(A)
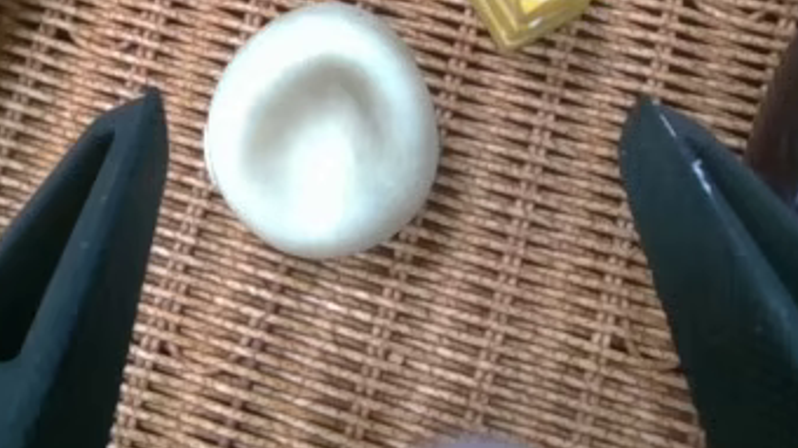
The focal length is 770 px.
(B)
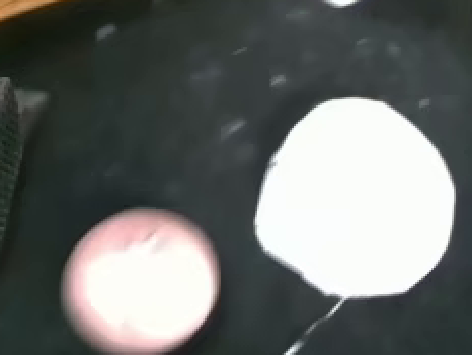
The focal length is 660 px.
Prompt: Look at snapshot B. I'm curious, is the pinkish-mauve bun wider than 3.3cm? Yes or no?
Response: yes

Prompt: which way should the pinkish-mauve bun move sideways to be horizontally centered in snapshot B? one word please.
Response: right

